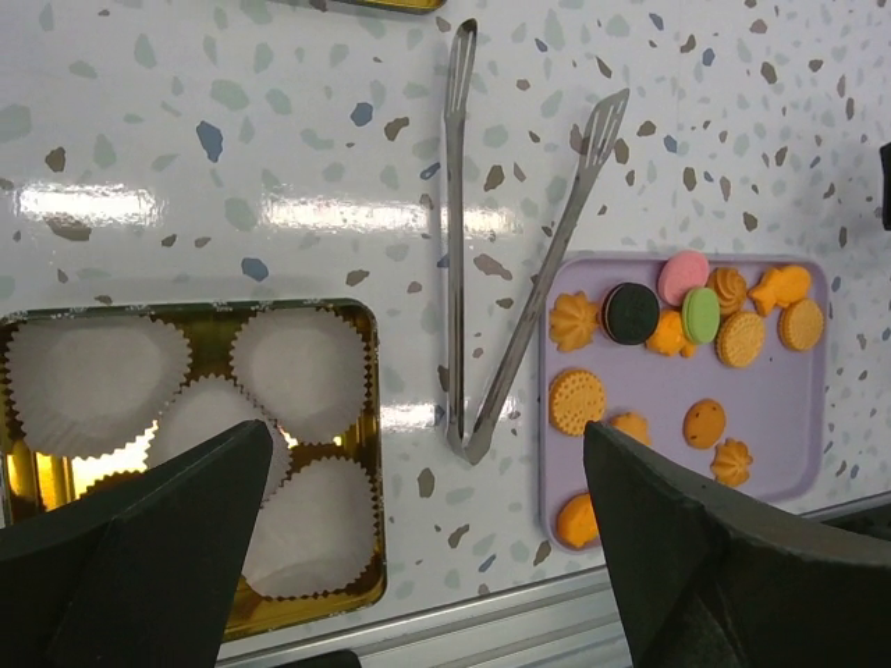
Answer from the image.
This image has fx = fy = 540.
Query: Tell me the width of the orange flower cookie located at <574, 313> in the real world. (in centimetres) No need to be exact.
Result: roughly 3cm
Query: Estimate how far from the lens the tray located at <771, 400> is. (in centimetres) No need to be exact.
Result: That's 49cm.
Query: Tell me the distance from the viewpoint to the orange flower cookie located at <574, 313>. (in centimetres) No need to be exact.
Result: 38cm or so.
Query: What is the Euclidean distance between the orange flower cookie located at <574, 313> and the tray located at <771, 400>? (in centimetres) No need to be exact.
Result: About 24cm, straight-line.
